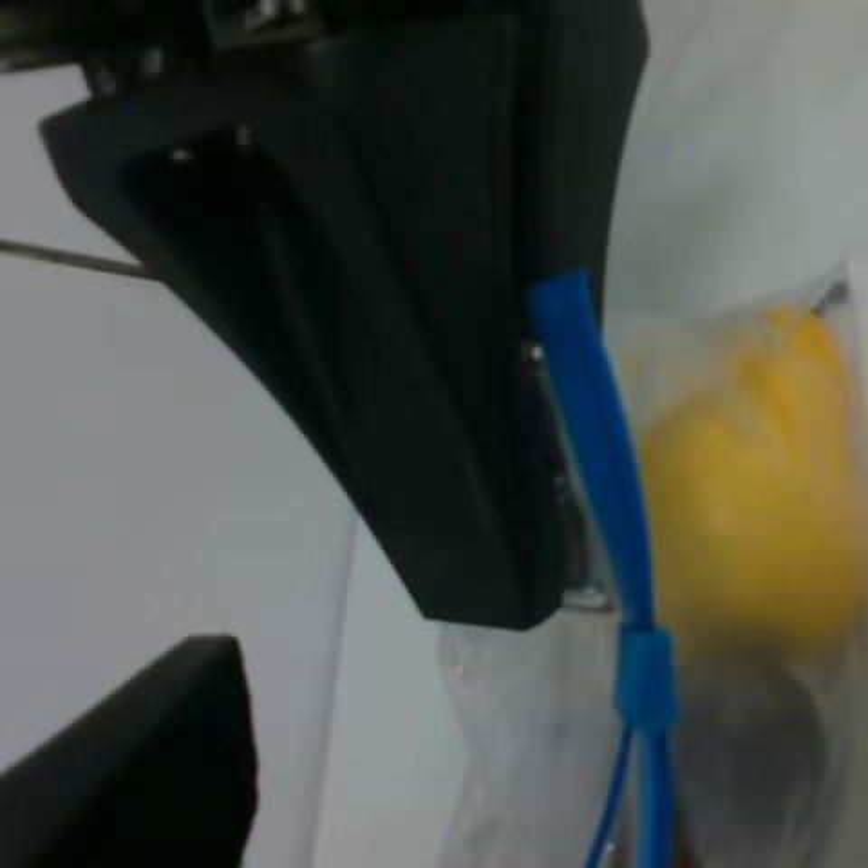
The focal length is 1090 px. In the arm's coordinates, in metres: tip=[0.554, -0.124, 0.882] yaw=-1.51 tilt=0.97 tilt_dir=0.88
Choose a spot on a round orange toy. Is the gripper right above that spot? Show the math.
Round orange toy: at (756, 516)
Spot straight below the gripper: (619, 707)
Offset right in the image ≈ -0.039 m, ignoring height (the point only appears right of the landing spot because of the viewpoint)
Offset up in the image ≈ 0.032 m
Image right, in the arm's axes = (cos(yaw), sin(yaw)) = (cos(-1.51), sin(-1.51)) = (0.061, -0.998)
Image up, in the arm's axes = (-sin(yaw), cos(yaw)) = (0.998, 0.061)
Move = offset right × image right + offset up × image up = -0.039 × (0.061, -0.998) + 0.032 × (0.998, 0.061) = (0.030, 0.041) m
Goal = tip + move = (0.554, -0.124) + (0.030, 0.041) = (0.584, -0.083) m
Length of the move = √(0.030² + 0.041²) = 0.051 m
Lined up (within 0.02 m)? 0.051 ≥ 0.02, so no
